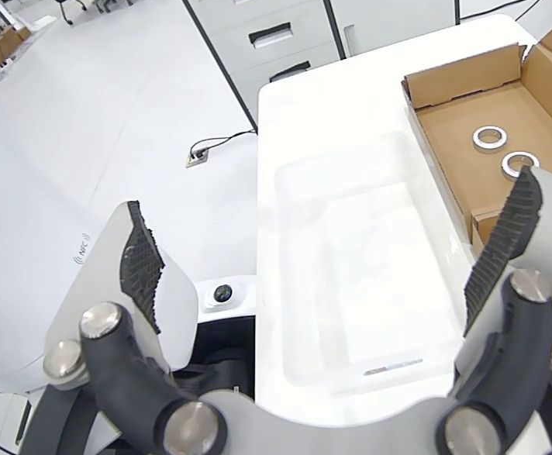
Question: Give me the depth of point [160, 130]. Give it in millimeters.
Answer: About 2300 millimeters from the camera.

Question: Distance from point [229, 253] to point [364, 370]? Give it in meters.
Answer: Approximately 1.127 meters.

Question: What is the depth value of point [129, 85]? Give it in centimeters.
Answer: Maybe 286.3 centimeters.

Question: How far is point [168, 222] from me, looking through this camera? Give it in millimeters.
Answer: Looks like 1785 millimeters.

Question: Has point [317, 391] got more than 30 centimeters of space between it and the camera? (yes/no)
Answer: yes

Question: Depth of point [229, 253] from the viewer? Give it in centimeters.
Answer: 152.1 centimeters or so.

